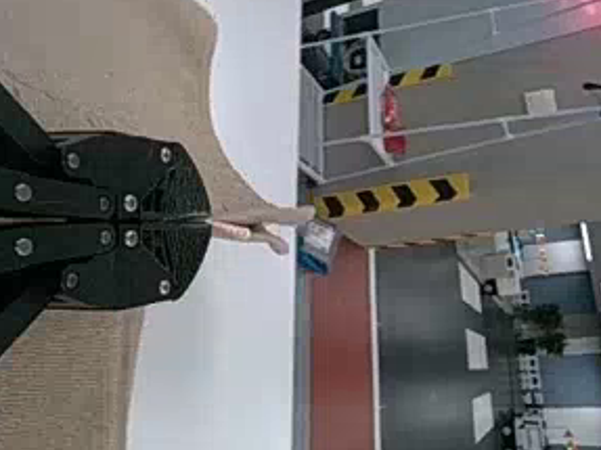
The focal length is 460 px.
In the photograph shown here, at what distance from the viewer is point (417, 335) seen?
3953 millimetres

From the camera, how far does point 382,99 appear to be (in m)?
2.04

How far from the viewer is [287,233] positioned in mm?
484

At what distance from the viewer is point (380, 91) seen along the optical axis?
2.06 metres

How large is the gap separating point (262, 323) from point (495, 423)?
8.49 m

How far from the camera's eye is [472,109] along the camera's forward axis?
207.0 cm

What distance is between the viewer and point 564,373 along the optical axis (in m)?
12.98

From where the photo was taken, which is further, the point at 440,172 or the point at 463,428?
the point at 463,428

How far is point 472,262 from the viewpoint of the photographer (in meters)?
7.22

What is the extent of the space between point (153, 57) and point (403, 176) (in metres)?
1.90

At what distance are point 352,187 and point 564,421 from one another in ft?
46.71

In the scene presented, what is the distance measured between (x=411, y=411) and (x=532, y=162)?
243.4cm

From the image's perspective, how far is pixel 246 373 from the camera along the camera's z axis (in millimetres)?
397

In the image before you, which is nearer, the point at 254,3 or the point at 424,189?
the point at 254,3

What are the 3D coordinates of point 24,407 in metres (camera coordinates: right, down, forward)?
(-0.128, 0.085, 0.232)

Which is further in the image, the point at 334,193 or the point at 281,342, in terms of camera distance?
the point at 334,193

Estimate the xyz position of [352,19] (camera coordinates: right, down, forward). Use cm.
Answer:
(30.7, -119.0, 258.9)

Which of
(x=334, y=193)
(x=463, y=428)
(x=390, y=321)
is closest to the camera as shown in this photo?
(x=334, y=193)

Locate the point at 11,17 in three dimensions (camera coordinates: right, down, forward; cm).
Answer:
(-15.1, -11.0, 26.1)

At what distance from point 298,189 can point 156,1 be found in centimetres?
191.8

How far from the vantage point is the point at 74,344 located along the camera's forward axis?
25.7cm

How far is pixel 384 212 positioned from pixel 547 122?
870 mm

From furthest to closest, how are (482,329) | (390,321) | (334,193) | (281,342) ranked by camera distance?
(482,329)
(390,321)
(334,193)
(281,342)
